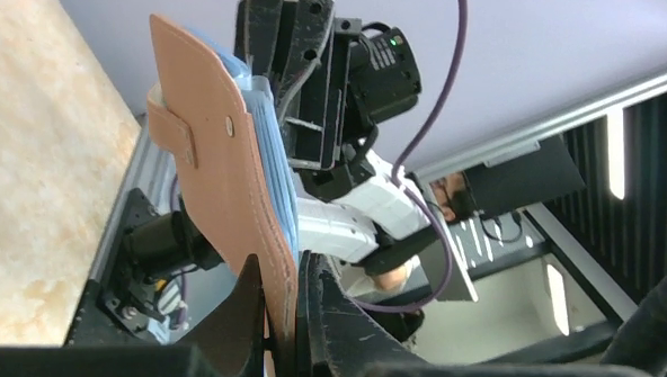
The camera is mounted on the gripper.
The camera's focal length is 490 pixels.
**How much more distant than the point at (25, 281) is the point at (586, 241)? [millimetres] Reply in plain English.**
Roughly 4276 millimetres farther from the camera.

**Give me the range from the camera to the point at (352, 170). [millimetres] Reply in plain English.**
440 millimetres, roughly.

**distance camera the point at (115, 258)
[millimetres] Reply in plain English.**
472 millimetres or so.

